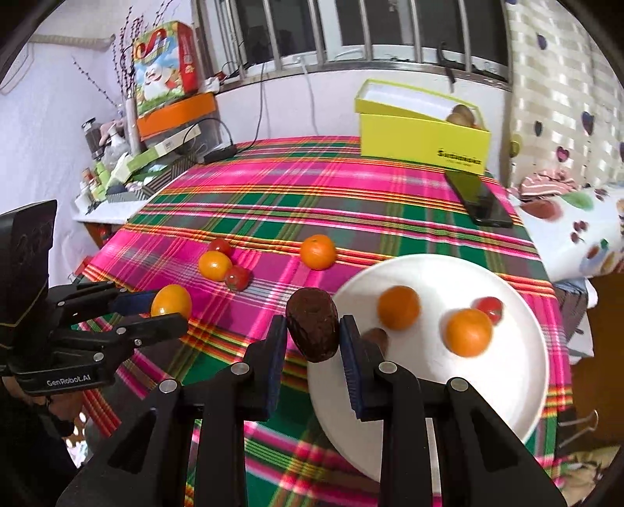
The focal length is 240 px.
If the image were cropped to keep only x >= width / 2, would the black phone be cut out?
No.
If the black phone and the dark brown fruit seen at x=311, y=309 swapped places, would the black phone look smaller to the camera afterward?
No.
Were the wrist camera rolled upside down about its lens axis, would the small red fruit seen at x=237, y=277 show up to the left or right of the black phone?
Right.
With a depth crop keeping only points farther than some threshold, which of the dark brown fruit seen at x=311, y=309 or the black phone could be kept while the other is removed?
The black phone.
Would the dark brown fruit seen at x=311, y=309 have a bigger row number than the black phone in an image array where row 0 is the top?
Yes.
After setting the jaws for the yellow box seen at x=393, y=131 and then reaching for the small red fruit seen at x=237, y=277, is the jaw gap too wide or too narrow?
Too wide.
